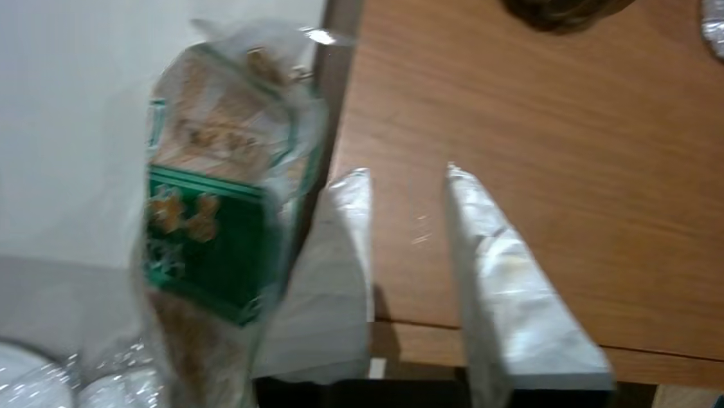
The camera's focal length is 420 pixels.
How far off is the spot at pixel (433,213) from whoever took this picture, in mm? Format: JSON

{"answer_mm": 219}

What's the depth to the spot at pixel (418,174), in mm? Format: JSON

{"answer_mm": 217}

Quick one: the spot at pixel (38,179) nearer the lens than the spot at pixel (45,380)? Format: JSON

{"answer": true}

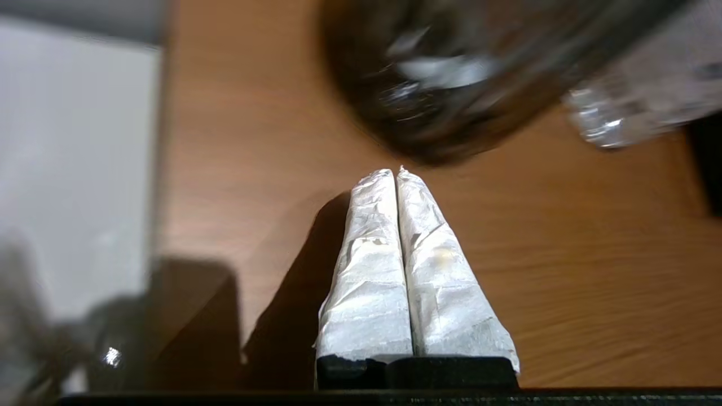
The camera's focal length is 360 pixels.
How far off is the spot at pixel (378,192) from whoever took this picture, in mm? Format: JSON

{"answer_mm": 107}

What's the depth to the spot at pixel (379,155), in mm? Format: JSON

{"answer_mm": 165}

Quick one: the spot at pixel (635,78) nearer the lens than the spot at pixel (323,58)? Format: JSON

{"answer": false}

